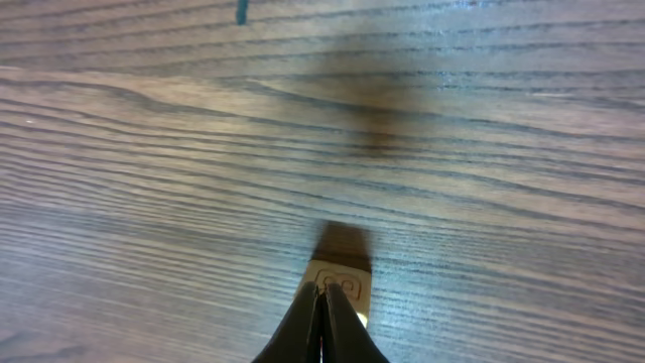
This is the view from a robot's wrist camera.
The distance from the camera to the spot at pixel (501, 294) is 140 millimetres.
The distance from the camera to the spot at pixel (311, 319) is 71 millimetres.
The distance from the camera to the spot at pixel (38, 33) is 151 millimetres.
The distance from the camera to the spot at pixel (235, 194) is 152 millimetres.
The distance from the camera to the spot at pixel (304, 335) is 64 millimetres.
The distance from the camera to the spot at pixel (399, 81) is 126 millimetres.
